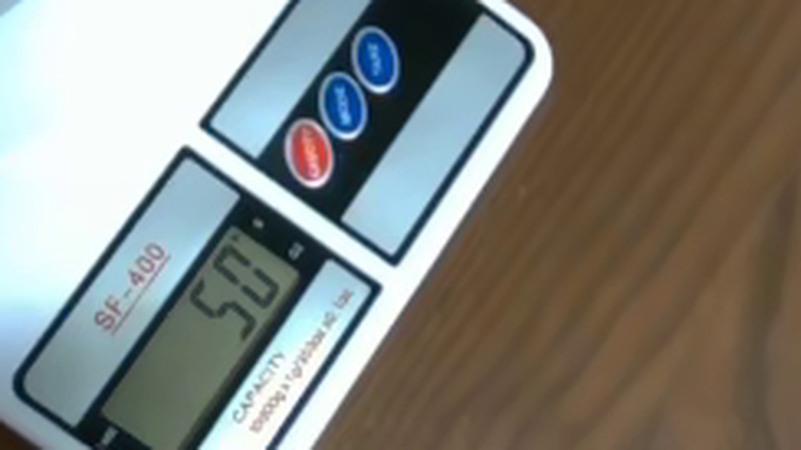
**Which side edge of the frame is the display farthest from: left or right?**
right

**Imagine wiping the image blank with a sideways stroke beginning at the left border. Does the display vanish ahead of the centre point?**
yes

